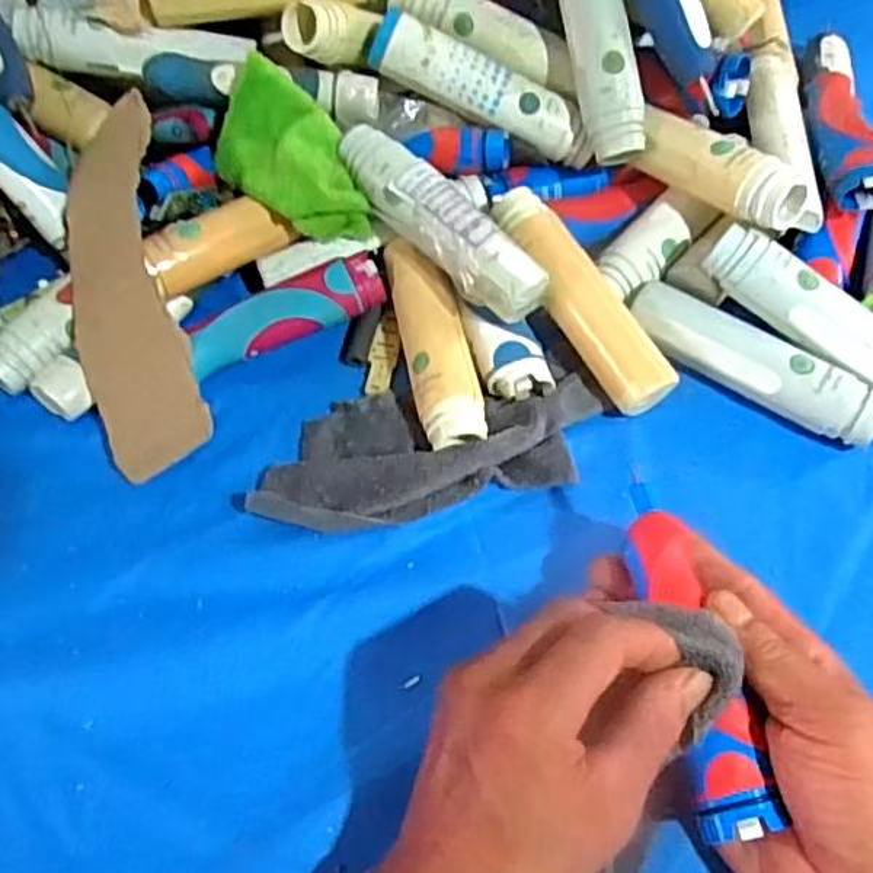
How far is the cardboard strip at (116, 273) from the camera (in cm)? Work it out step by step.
Edges: (111, 107), (182, 459)
Real size ≈ 19.4 cm
Size in pixels = √((182 - 111)² + (459 - 107)²) = 359 px
Focal length ≈ 820 px
Distance = focal length · real size / size in pixels = 820 · 19.4 / 359 = 44.3 cm
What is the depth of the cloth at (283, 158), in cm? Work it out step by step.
Edges: (225, 111), (372, 217)
Real size ≈ 10.2 cm
Size in pixels = √((372 - 225)² + (217 - 111)²) = 181 px
Distance = focal length · real size / size in pixels = 820 · 10.2 / 181 = 46.2 cm
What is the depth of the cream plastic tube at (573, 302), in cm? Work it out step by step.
Edges: (500, 197), (656, 404)
Real size ≈ 14.1 cm
Size in pixels = √((656 - 500)² + (404 - 197)²) = 259 px
Distance = focal length · real size / size in pixels = 820 · 14.1 / 259 = 44.6 cm
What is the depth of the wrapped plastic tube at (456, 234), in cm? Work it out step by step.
Edges: (344, 134), (534, 311)
Real size ≈ 14.3 cm
Size in pixels = √((534 - 344)² + (311 - 134)²) = 260 px
Distance = focal length · real size / size in pixels = 820 · 14.3 / 260 = 45.1 cm
